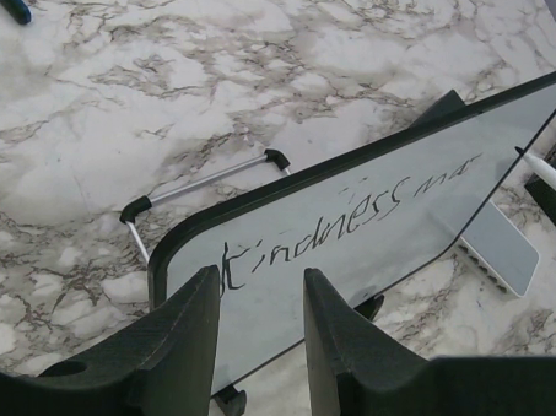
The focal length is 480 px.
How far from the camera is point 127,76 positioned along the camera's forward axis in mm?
400

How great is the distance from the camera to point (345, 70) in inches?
20.04

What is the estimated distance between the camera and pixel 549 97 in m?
0.294

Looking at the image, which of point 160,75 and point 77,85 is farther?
point 160,75

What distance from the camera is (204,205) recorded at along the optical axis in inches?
15.36

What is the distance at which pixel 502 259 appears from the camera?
1.602ft

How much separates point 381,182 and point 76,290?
0.223m

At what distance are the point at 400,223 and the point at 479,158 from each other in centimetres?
6.4

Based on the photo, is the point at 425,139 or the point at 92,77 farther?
the point at 92,77

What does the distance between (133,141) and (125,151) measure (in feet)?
0.035

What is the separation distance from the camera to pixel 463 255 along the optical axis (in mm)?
494

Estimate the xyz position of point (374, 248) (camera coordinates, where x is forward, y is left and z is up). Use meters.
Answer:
(0.309, -0.062, -0.026)

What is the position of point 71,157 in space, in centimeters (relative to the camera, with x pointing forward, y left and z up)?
(35.9, 15.3, 3.7)

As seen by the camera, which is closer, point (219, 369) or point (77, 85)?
point (219, 369)

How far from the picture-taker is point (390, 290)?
44.2cm

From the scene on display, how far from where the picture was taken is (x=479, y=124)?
258 millimetres

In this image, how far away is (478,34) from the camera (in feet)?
2.084

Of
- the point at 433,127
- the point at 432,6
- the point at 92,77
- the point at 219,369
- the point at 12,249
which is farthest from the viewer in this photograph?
the point at 432,6

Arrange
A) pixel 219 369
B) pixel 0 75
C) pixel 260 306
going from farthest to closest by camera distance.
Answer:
pixel 0 75 > pixel 219 369 > pixel 260 306

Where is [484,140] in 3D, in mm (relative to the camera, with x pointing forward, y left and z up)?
(283, -122, 40)

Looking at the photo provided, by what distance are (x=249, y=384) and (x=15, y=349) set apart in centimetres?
16.2

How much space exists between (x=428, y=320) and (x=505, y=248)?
0.403 ft

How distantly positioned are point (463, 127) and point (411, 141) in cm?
4.4
